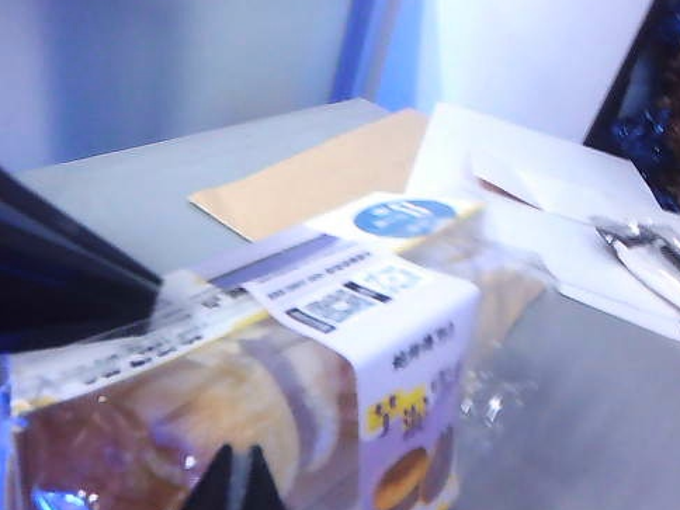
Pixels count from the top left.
Q: Should the end effector go left or right so it's aligned with the brown envelope?
A: right
Q: How far ahead of the fingertips is the brown envelope, measured along the gripper's pointing direction in mm?
A: 271
